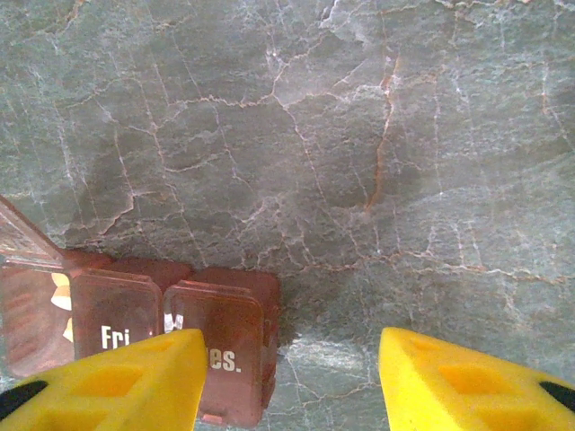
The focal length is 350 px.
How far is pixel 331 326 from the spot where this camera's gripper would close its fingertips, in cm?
2.0

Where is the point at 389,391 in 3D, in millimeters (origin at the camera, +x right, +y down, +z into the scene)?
(24, 44, 86)

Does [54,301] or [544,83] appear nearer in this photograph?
[544,83]

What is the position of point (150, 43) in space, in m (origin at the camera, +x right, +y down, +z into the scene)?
(-0.044, -0.052, 0.108)

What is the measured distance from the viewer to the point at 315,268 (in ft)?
0.352

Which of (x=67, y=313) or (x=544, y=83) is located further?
(x=67, y=313)

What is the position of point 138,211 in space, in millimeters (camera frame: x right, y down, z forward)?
(-51, 0, 117)

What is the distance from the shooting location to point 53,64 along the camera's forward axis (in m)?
0.116

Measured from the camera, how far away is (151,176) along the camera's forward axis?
114mm

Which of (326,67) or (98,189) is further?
(98,189)

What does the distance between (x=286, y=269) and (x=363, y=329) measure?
3.0 centimetres

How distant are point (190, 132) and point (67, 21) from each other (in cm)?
5.5

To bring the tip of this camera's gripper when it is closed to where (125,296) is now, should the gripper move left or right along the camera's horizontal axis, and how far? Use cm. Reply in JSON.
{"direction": "left", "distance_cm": 4.6}

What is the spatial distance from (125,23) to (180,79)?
0.025m

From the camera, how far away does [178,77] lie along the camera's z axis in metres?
0.108

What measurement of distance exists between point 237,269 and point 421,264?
0.183ft

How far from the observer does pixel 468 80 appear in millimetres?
92

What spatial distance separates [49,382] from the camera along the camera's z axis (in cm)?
6.3

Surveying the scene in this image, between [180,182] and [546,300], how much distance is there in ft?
0.368

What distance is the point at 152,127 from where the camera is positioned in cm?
11.2

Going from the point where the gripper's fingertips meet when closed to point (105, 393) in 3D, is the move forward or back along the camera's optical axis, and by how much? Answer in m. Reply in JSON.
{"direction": "back", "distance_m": 0.022}

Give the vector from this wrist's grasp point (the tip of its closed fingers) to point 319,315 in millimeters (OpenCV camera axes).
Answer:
(8, -3, 16)

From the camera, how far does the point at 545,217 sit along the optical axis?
9.2 centimetres

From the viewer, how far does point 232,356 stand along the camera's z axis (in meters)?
0.092

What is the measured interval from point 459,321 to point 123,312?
0.095 meters
